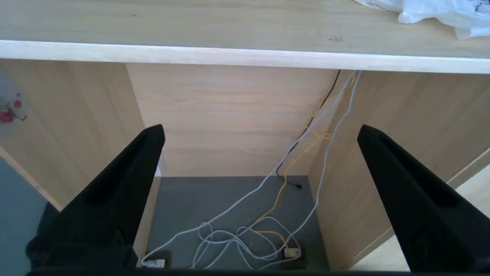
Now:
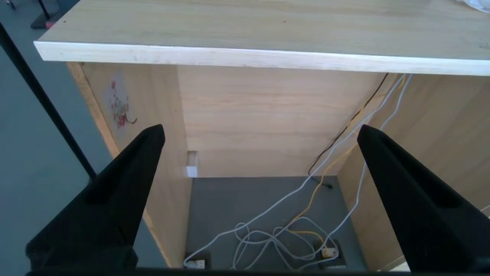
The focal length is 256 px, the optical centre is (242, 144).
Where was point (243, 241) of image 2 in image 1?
[205, 241]
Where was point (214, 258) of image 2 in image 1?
[174, 258]
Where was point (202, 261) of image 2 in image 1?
[162, 261]
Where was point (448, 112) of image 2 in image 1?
[390, 110]
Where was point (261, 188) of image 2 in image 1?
[228, 188]
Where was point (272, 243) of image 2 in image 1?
[234, 243]
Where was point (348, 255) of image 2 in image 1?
[311, 255]
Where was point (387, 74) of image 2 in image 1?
[339, 72]
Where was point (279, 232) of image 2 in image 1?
[242, 232]
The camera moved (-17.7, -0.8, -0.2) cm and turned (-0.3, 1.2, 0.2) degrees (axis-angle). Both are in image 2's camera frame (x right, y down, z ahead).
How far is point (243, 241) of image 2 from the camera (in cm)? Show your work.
Match in image 1: (205, 241)
Lens distortion: small
Without the rotation = (205, 241) rotated by (0.3, -1.2, -0.2) degrees = (200, 240)
Shift in x = 200 − 243 = -43 px
Pixels from centre = 200 − 242 = -42 px
Depth = (focal length × move right − pixels from centre × move ahead) ÷ shift = (256 × (-17.7) − (-42) × (-0.2)) ÷ (-43) = (-4531.2 − 8.4) ÷ (-43) = -4539.6 ÷ (-43) = 105.6 cm
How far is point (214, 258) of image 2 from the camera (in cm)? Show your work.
Match in image 1: (174, 258)
Lens distortion: small
Without the rotation = (174, 258) rotated by (0.3, -1.2, -0.2) degrees = (169, 257)
Shift in x = 169 − 214 = -45 px
Pixels from centre = 169 − 242 = -73 px
Depth = (focal length × move right − pixels from centre × move ahead) ÷ shift = (256 × (-17.7) − (-73) × (-0.2)) ÷ (-45) = (-4531.2 − 14.6) ÷ (-45) = -4545.8 ÷ (-45) = 101.0 cm
